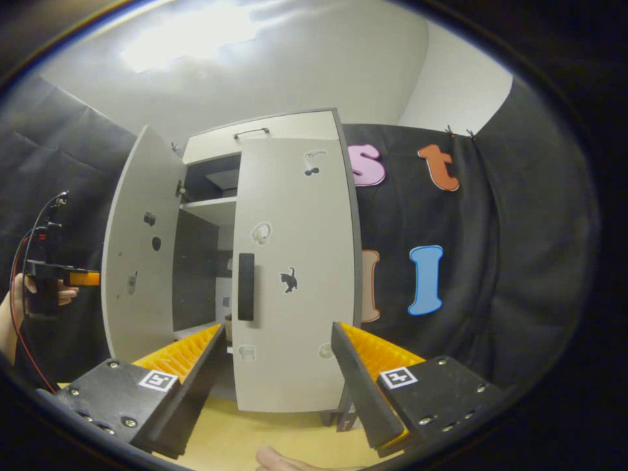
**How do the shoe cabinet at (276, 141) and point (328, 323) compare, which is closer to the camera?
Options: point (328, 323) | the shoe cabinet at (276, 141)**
point (328, 323)

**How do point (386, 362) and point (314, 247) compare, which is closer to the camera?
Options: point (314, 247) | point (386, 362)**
point (386, 362)

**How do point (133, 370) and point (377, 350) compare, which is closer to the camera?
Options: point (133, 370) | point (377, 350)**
point (133, 370)

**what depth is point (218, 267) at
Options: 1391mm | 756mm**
756mm

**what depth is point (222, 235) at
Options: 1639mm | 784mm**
784mm

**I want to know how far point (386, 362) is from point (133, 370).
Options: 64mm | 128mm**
128mm

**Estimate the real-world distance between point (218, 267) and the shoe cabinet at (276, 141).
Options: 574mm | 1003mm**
574mm

